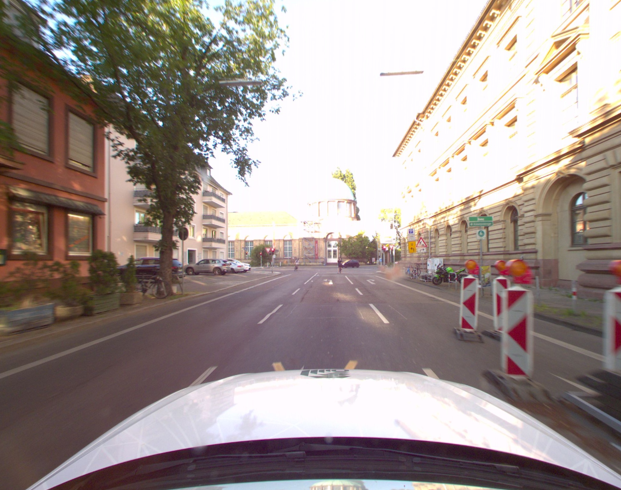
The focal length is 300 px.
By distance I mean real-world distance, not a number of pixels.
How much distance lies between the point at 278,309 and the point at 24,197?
30.1 ft

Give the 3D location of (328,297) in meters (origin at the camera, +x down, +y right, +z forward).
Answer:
(2.13, 0.76, 11.97)

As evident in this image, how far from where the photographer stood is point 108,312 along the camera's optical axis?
893cm

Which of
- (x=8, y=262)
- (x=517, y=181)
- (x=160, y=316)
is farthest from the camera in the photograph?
(x=517, y=181)

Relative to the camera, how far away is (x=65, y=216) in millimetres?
11899

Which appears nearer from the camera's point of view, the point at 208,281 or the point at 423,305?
the point at 423,305

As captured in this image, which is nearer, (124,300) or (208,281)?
(124,300)

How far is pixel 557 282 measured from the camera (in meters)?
13.1

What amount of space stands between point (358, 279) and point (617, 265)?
52.4 ft

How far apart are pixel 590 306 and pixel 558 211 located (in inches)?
270

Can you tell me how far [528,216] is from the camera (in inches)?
570

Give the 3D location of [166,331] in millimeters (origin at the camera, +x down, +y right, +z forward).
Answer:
(2009, -3375, 7014)

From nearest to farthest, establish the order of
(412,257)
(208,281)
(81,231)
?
(81,231), (208,281), (412,257)

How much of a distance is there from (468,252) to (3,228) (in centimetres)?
2566

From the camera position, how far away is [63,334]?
6.97m

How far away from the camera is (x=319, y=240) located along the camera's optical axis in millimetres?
72171

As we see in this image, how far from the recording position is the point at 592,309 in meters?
7.91

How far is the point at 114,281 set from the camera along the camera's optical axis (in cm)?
906

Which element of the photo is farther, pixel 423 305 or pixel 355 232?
pixel 355 232

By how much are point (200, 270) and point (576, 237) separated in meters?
27.7

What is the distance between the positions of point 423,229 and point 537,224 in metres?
17.4

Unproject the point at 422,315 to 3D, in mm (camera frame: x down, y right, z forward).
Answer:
(1911, 3067, 7922)

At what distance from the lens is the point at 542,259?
530 inches
